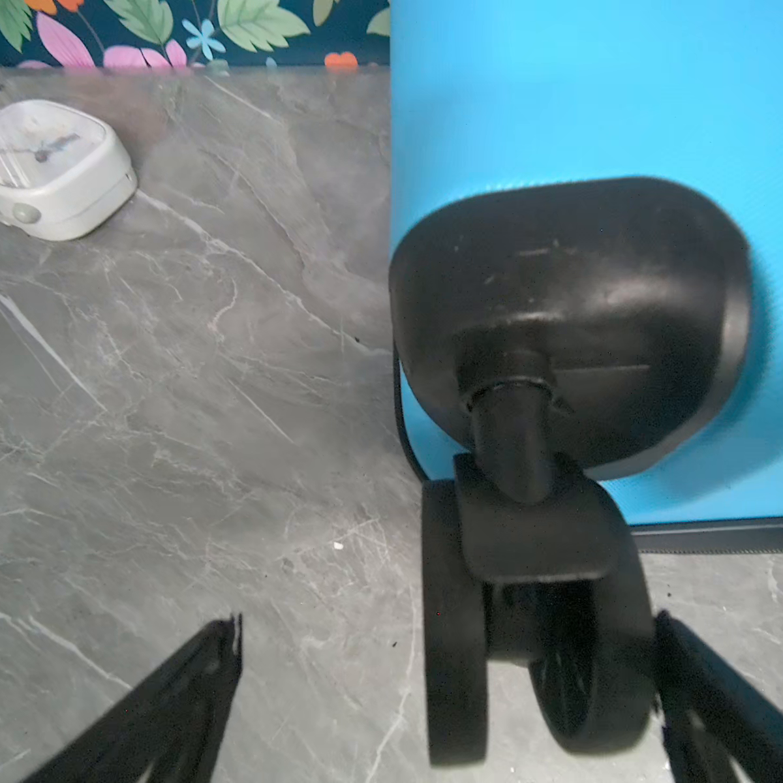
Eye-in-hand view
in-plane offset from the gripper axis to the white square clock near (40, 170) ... 284mm left; 81mm up
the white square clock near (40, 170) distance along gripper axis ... 284mm
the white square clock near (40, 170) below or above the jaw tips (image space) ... above
